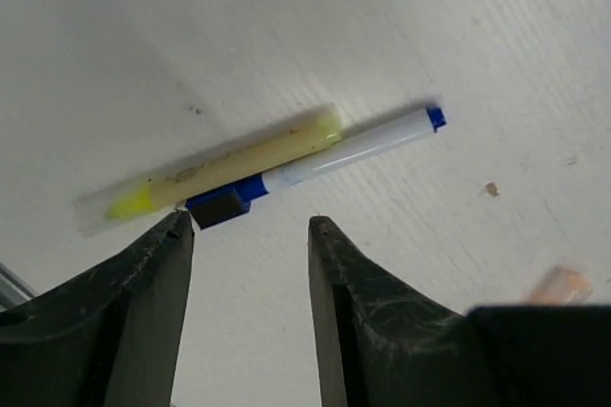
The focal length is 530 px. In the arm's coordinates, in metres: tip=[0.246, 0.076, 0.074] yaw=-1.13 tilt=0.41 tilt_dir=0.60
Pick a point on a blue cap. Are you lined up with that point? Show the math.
Blue cap: pixel (435, 115)
Where the gripper would land: (263, 147)
Offset right in the image ~ 0.062 m
Offset up in the image ~ 0.014 m
Image right, in the arm's axes = (cos(yaw), sin(yaw)) = (cos(-1.13), sin(-1.13)) = (0.427, -0.904)
Image up, in the arm's axes = (-sin(yaw), cos(yaw)) = (0.904, 0.427)
Move = offset right * image right + offset up * image up = 0.062 * (0.427, -0.904) + 0.014 * (0.904, 0.427) = (0.039, -0.050) m
Goal = tip + move = (0.246, 0.076) + (0.039, -0.050) = (0.285, 0.026) m
Distance to move = sqrt(0.039**2 + (-0.050)**2) = 0.063 m
Lined up (within 0.02 m)? 0.063 >= 0.02, so no
